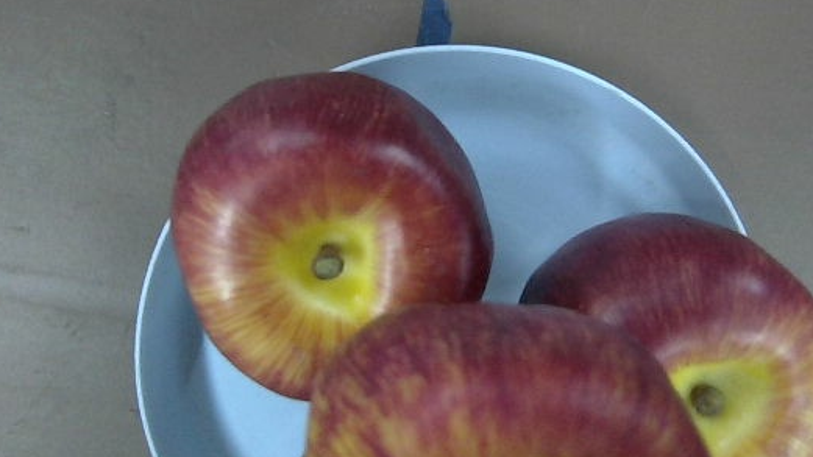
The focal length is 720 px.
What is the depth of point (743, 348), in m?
0.159
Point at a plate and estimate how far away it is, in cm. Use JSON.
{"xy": [570, 156], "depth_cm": 21.4}
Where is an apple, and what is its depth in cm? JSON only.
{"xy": [328, 211], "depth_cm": 14.9}
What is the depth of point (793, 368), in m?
0.159
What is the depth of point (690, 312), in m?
0.159
